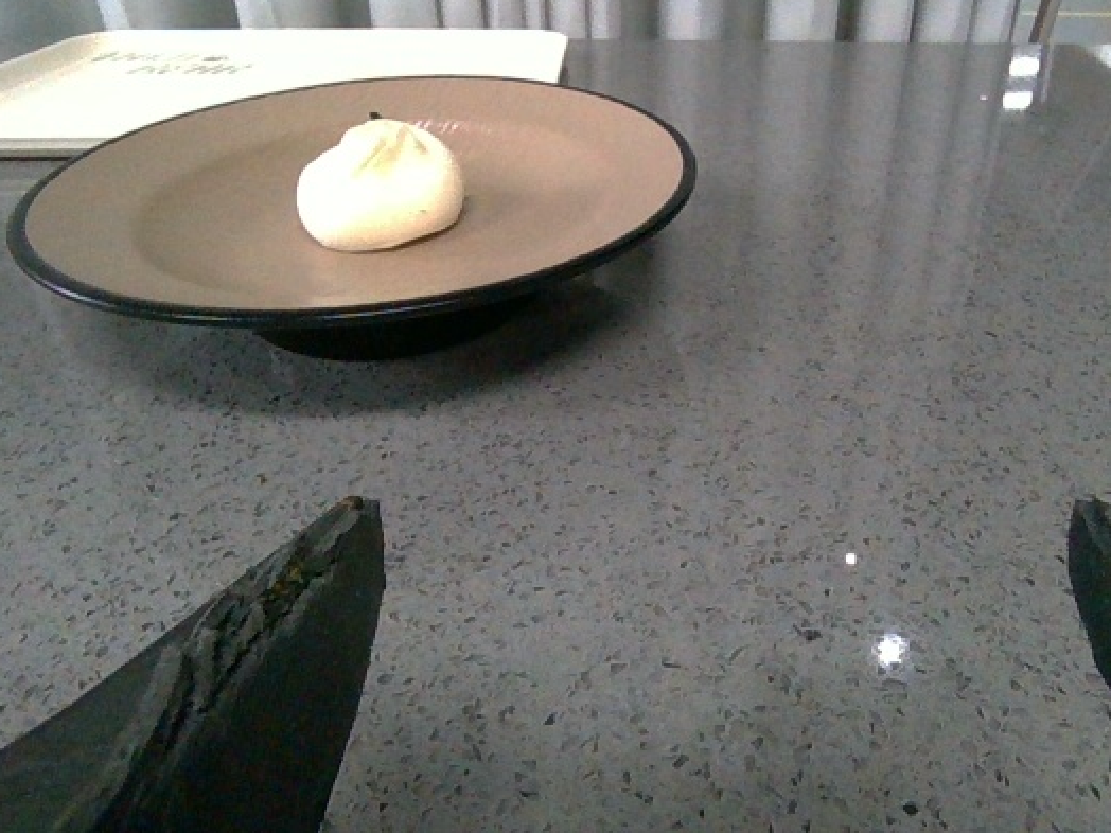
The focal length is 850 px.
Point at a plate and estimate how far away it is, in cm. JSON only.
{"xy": [168, 223], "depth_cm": 30.0}
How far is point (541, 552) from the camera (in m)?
0.206
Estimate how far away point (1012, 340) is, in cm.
29.2
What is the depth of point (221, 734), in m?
0.068
